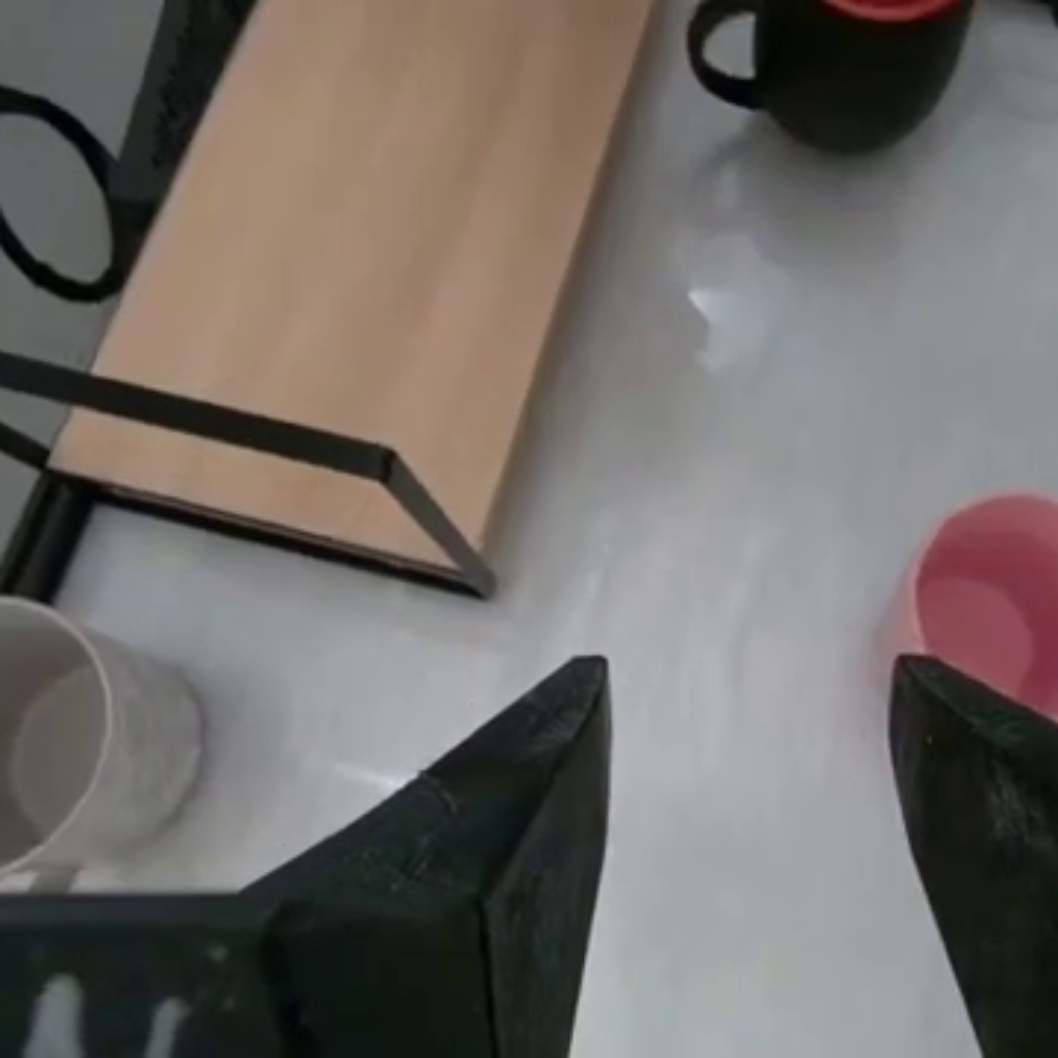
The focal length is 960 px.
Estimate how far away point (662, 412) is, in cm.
47.2
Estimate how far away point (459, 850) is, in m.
0.063
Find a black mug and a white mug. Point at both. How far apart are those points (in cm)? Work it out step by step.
Black mug: pixel (853, 57), depth ≈ 42.7 cm
White mug: pixel (10, 750), depth ≈ 41.2 cm
Gap in the image plane ≈ 48.4 cm
Depth gap = 42.7 − 41.2 = 1.5 cm
Straight-line distance = √(gap in the image plane² + depth gap²) = √(48.4² + 1.5²) = 48.4 cm
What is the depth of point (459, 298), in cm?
43.4
